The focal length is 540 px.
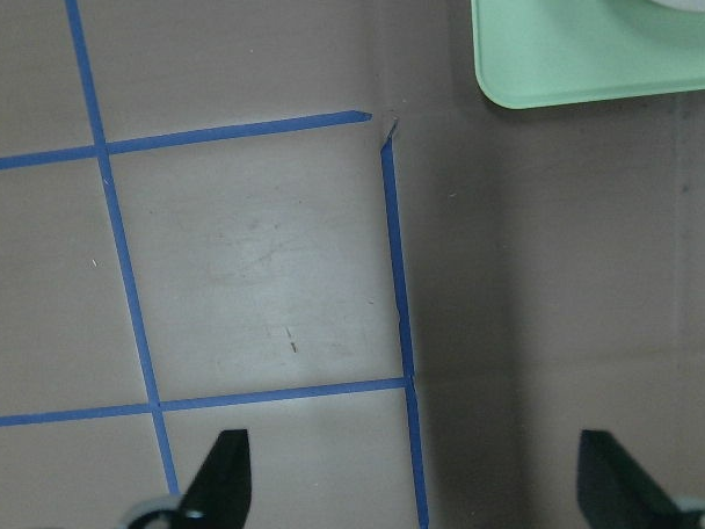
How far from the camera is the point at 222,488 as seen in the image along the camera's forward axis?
0.103m

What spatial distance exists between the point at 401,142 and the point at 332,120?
0.060 metres

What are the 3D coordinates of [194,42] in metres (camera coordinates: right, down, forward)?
(-0.126, -0.178, 0.437)

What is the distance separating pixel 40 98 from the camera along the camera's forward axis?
452 millimetres

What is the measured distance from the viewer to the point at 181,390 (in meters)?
0.506

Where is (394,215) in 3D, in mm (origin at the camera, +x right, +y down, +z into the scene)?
(36, -42, 462)

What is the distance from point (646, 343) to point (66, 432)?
1.789 feet

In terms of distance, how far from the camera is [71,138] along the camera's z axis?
45.9 centimetres

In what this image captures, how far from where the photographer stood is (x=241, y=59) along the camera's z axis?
17.28 inches

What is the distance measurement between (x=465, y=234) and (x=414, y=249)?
4.5 centimetres

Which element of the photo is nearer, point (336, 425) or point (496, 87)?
point (496, 87)

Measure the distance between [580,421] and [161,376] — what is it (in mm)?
390

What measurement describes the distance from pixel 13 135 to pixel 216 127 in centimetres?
17.2

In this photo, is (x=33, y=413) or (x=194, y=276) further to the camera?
(x=33, y=413)

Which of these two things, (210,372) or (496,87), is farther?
(210,372)

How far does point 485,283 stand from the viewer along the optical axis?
472 millimetres

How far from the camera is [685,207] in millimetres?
450

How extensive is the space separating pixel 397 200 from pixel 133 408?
0.314 meters

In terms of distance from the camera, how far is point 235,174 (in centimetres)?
45.9

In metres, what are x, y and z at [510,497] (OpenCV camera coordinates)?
(0.152, 0.224, 0.515)

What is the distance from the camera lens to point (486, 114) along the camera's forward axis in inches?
17.35
